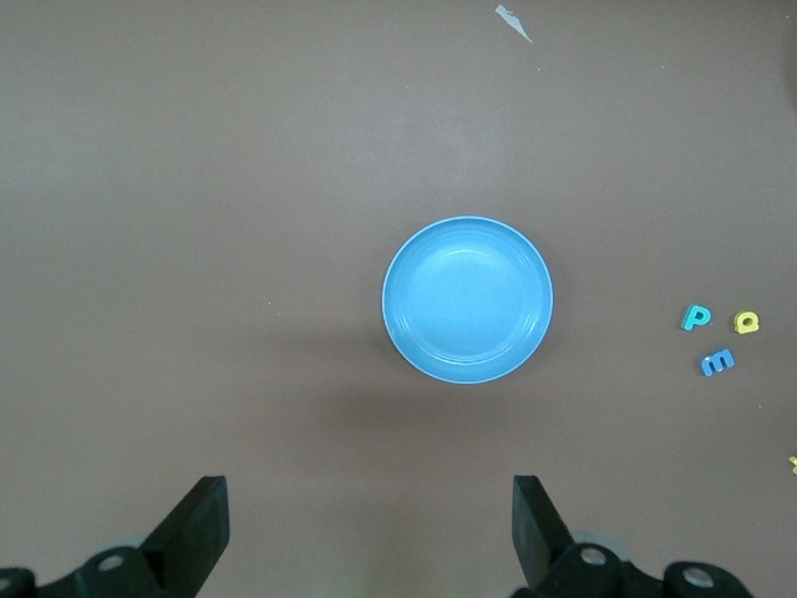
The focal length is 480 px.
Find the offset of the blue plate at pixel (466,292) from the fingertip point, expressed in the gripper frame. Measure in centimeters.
8.6 centimeters right, 4.0 centimeters up and 41.8 centimeters forward

